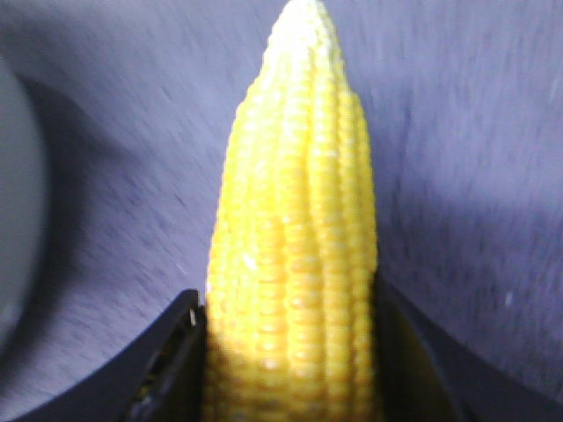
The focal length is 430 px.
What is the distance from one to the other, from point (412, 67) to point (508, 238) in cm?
9.2

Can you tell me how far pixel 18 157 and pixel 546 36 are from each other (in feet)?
0.810

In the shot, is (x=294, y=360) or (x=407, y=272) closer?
(x=294, y=360)

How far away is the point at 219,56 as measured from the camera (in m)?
0.241

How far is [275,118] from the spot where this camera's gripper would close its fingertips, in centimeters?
5.5

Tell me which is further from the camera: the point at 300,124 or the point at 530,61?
the point at 530,61

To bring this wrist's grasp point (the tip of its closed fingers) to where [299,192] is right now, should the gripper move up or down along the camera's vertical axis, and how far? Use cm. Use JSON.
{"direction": "up", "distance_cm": 3.4}

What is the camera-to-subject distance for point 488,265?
0.182 m

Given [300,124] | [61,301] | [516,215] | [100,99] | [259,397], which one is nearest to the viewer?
[259,397]

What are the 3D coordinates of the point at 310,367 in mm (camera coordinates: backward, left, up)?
(-94, -7, -36)

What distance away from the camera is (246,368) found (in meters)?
0.096

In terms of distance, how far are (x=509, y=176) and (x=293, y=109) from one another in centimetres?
12.1

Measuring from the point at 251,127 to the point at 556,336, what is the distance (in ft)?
0.476

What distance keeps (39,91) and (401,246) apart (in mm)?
226

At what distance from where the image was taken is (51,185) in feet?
0.787

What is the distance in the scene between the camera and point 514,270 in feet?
0.588

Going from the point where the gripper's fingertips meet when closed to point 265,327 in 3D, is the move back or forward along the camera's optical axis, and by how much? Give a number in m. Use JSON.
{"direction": "back", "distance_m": 0.019}

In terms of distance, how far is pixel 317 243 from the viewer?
0.105 m

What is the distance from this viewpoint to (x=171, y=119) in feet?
0.776

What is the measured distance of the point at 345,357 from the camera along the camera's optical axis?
0.097m

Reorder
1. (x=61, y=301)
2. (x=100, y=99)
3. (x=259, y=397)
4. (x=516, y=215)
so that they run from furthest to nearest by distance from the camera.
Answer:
(x=100, y=99), (x=61, y=301), (x=516, y=215), (x=259, y=397)

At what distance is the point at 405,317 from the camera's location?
9.2cm

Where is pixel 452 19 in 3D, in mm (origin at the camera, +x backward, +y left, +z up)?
(-215, -86, 89)

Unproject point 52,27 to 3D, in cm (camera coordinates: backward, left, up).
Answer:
(-27.2, 14.1, 10.8)

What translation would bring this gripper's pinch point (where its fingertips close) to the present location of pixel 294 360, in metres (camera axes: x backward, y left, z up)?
(0.022, 0.000, -0.003)

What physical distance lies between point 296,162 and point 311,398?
55mm

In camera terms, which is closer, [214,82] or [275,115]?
[275,115]
